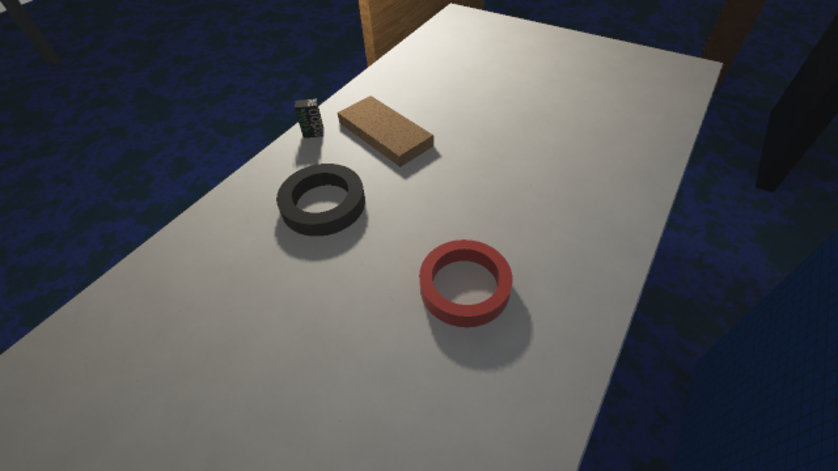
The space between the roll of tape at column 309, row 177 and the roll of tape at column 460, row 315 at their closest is 123 mm.
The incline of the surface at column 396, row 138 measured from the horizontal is 0°.
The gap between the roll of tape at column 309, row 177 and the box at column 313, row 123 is 95 mm.
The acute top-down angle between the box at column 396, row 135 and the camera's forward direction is 40°.
